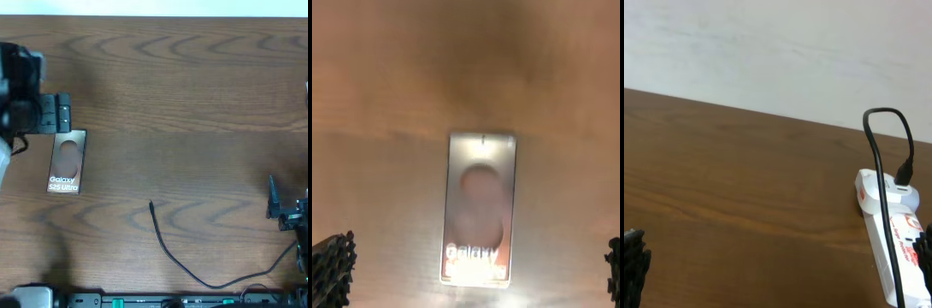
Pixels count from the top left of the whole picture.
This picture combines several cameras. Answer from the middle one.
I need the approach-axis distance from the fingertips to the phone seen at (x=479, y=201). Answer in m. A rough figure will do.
0.19 meters
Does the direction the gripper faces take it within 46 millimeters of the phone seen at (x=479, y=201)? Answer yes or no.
no
